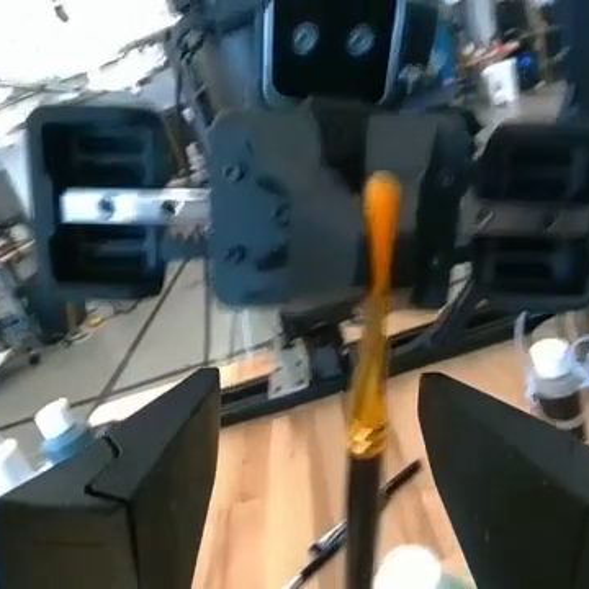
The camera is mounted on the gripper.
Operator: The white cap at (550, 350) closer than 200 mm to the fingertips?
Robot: No.
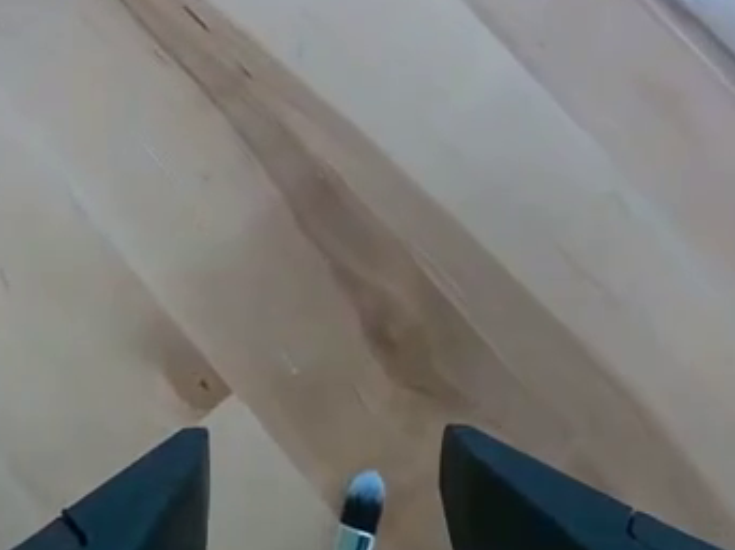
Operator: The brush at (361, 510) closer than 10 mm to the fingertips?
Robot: No.
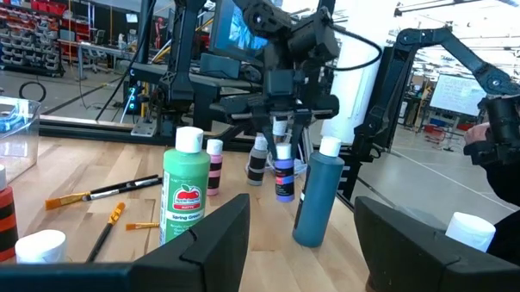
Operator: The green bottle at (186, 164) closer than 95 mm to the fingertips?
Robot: No.
